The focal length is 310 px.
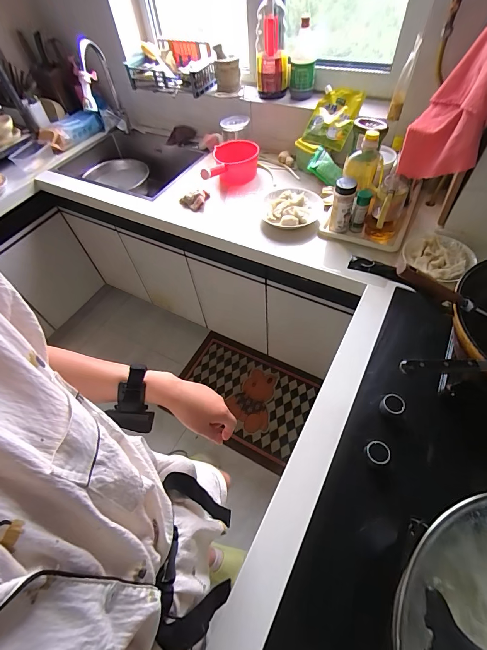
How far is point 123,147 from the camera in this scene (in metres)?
1.612

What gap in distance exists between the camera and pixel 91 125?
5.175ft

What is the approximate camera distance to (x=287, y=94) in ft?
4.004

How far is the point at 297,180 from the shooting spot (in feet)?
3.858

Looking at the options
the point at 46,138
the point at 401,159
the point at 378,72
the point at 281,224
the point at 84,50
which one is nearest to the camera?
the point at 401,159

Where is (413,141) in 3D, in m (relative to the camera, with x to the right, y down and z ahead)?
(0.436, -0.468, 0.790)

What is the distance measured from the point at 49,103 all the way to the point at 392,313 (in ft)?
5.923

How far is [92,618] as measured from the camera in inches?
8.47

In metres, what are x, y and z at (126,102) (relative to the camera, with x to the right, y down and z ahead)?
(-0.562, -1.070, 1.484)

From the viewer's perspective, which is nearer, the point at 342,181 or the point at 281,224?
the point at 342,181

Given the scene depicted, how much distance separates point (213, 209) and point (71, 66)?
1.098 meters

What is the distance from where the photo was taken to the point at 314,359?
1336mm

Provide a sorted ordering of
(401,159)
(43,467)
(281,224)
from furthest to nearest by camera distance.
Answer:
(281,224) → (401,159) → (43,467)

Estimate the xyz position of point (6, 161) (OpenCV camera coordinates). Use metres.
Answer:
(-1.084, -0.746, 1.413)

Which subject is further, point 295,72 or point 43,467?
point 295,72

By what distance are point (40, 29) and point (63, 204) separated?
75.6cm

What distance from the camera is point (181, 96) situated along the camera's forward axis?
1346 mm

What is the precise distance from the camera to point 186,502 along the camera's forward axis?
18.19 inches

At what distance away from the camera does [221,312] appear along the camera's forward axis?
1.489 meters

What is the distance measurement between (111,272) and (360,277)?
1.401m

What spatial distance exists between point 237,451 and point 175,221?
100.0 centimetres

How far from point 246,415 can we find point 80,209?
49.37 inches

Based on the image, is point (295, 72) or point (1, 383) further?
point (295, 72)
